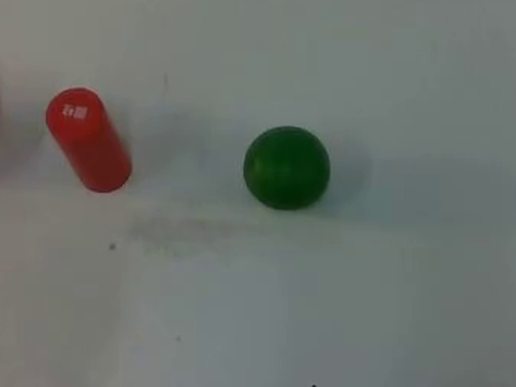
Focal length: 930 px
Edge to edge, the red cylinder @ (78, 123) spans 0.027 metres.
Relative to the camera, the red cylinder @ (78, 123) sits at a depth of 0.451 metres.
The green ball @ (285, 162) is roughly 0.043 metres across.
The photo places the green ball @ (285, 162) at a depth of 0.462 metres.
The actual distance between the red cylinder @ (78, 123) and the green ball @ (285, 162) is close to 0.101 metres.
